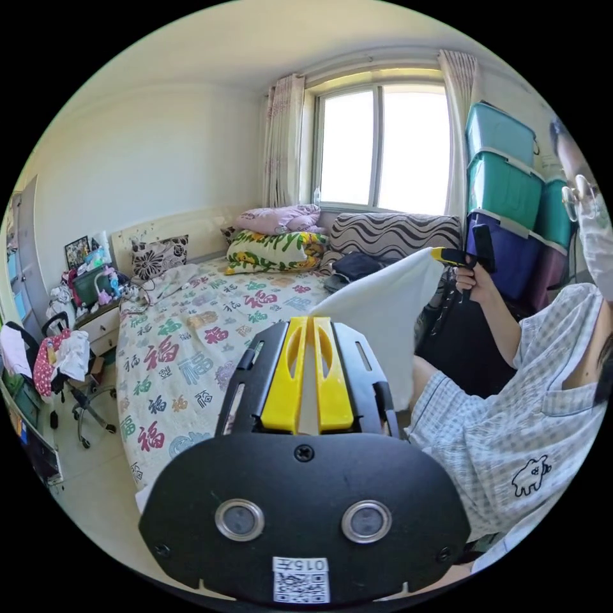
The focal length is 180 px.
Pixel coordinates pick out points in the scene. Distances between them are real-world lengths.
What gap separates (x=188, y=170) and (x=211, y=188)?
375 mm

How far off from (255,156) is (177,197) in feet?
3.85

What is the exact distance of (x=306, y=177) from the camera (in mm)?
1687

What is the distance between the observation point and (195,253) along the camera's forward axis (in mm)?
1763

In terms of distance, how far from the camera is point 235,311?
1005mm

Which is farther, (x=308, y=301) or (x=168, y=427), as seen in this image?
(x=308, y=301)

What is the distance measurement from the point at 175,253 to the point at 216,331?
1.24 meters

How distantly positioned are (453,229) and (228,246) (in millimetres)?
2255

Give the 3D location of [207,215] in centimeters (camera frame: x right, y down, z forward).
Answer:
(-119.2, -115.6, 175.0)

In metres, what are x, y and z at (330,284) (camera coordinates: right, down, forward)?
(0.154, -0.199, 1.232)

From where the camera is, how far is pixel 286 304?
109.0cm

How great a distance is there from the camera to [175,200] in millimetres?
1420

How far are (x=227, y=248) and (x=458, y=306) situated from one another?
2.32 m

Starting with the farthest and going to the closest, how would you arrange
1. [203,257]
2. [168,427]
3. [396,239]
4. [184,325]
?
[203,257]
[396,239]
[184,325]
[168,427]

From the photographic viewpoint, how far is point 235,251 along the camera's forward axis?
5.119ft

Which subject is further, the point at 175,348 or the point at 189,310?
the point at 189,310

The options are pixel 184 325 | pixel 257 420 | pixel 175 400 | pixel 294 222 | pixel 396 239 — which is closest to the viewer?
pixel 257 420

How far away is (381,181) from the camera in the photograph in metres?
1.35

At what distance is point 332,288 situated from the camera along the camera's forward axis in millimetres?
1236

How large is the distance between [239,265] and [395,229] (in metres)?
1.30

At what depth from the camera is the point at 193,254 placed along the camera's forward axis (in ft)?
5.70

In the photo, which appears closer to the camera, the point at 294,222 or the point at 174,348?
the point at 174,348

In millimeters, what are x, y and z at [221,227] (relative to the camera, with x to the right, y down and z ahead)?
(-1056, -1049, 1899)
